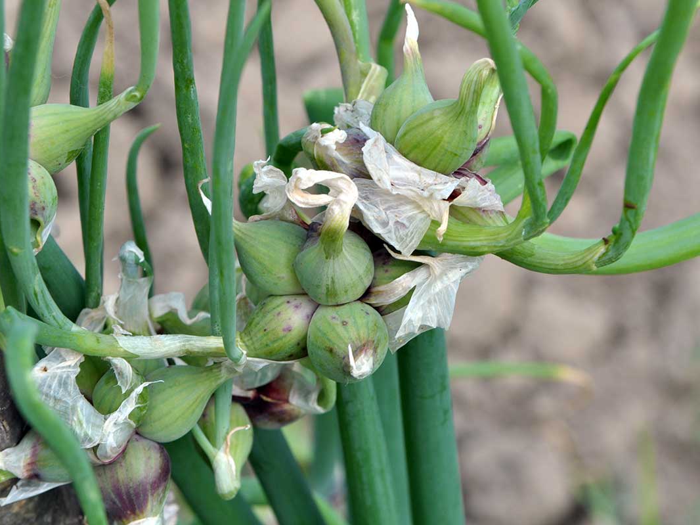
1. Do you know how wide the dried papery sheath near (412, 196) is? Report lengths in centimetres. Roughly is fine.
Something like 2 cm.
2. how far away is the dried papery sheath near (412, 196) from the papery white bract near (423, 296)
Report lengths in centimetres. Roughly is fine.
They're about 3 cm apart.
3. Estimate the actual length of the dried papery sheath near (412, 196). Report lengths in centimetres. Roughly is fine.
Best guess, 4 cm.
